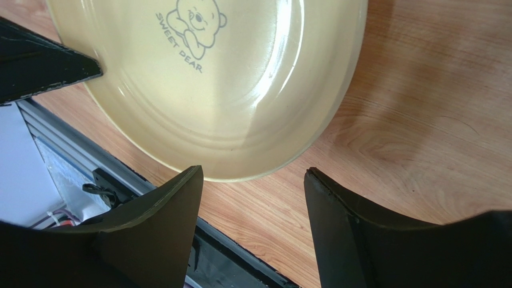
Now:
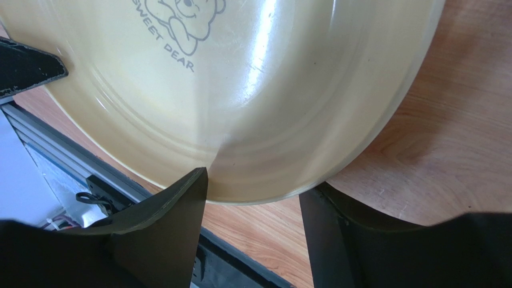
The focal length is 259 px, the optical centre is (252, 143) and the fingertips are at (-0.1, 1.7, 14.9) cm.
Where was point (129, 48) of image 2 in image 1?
[153, 54]
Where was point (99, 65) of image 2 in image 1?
[127, 68]
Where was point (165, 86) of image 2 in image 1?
[179, 87]
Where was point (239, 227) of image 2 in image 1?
[231, 215]
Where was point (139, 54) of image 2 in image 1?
[161, 60]
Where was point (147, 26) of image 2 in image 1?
[167, 36]
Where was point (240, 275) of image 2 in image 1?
[230, 264]
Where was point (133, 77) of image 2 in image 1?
[153, 78]
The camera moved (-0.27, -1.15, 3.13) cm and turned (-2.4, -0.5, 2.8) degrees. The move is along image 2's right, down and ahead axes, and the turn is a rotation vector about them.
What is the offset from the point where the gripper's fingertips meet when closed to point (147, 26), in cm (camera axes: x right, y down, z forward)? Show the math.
Same point in image 1: (167, 36)
Lens distortion: small
Corrected for the turn = (167, 36) rotated by (2.4, 0.5, -2.8) degrees = (163, 28)
Disparity in x = 163 − 147 = 16 px
Pixels from centre = 163 − 252 = -89 px
Depth = (focal length × move right − pixels from centre × move ahead) / disparity = (259 × (-0.27) − (-89) × 3.13) / 16 = (-69.93 − (-278.57)) / 16 = 208.64 / 16 = 13.0 cm
Right of the camera = (x − centre x) × depth / focal length = (147 − 252) × 13.0 / 259 = -5.3 cm
Down from the camera = (y − centre y) × depth / focal length = (26 − 143) × 13.0 / 259 = -5.9 cm
Offset = (right, down, depth) − fingertips = (-5.3, -5.9, 13.0) − (-0.1, 1.7, 14.9) = (-5.2, -7.6, -1.9) cm
Between the fingers? no
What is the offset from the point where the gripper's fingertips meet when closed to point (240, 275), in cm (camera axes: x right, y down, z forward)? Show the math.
Same point in image 1: (230, 264)
Lens distortion: small
Corrected for the turn = (230, 264) rotated by (2.4, 0.5, -2.8) degrees = (238, 252)
Disparity in y = 252 − 275 = -23 px
Pixels from centre = 252 − 143 = 109 px
Depth = (focal length × move down − pixels from centre × move ahead) / disparity = (259 × (-1.15) − 109 × 3.13) / (-23) = (-297.85 − 341.17) / (-23) = -639.02 / (-23) = 27.8 cm
Right of the camera ≈ -1.4 cm
Down from the camera ≈ 14.3 cm
Offset = (right, down, depth) − fingertips = (-1.4, 14.3, 27.8) − (-0.1, 1.7, 14.9) = (-1.3, 12.6, 12.9) cm
Between the fingers? no
